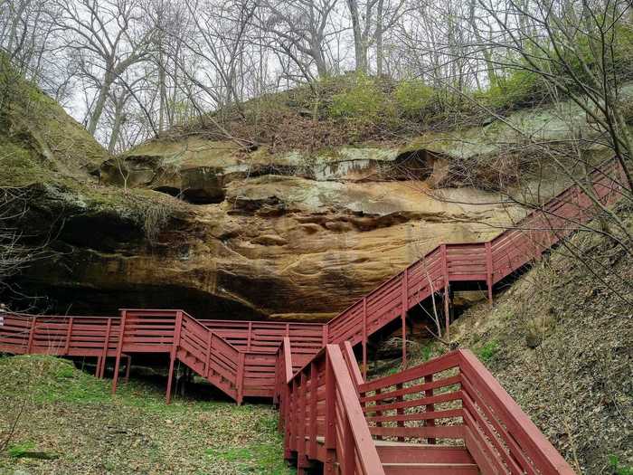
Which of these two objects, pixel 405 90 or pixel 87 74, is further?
pixel 87 74

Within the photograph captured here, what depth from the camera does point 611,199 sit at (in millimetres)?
10672

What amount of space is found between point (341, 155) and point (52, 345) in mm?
11403

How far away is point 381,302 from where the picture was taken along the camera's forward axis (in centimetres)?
1327

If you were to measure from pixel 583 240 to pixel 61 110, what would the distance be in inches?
849

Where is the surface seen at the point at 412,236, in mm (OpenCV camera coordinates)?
(2987, -28, 14938)

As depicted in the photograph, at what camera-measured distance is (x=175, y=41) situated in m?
21.2

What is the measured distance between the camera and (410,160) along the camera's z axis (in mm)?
16453

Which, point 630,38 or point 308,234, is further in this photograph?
point 308,234

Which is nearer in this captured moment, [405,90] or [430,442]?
[430,442]

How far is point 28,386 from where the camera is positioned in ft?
38.8

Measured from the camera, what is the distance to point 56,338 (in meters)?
15.5

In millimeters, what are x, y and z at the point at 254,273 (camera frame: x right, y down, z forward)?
(-2012, 1175, 15641)

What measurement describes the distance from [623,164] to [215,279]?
13.5 metres

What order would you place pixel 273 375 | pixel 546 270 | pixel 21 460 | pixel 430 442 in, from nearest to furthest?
pixel 430 442 → pixel 21 460 → pixel 546 270 → pixel 273 375

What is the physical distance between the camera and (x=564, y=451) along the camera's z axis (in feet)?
17.3

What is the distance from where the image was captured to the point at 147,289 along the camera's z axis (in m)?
16.5

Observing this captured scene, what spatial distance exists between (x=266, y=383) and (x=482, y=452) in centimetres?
1070

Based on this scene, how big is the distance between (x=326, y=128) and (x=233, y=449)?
13.7 meters

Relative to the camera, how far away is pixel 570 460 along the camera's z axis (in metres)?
5.08

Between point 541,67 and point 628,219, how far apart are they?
5171 millimetres

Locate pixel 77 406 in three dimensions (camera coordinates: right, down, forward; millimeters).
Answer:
(-5424, 3835, 10922)

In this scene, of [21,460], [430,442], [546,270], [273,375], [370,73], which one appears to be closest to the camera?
[430,442]
